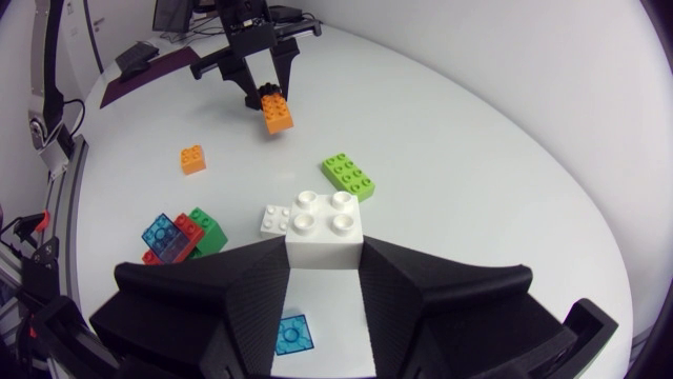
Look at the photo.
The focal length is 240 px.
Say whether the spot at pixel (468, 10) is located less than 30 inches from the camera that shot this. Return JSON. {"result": true}
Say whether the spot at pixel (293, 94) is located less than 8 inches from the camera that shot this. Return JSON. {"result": false}
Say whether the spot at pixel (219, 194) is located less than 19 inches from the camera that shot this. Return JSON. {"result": true}
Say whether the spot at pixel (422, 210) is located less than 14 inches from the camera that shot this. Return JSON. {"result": true}
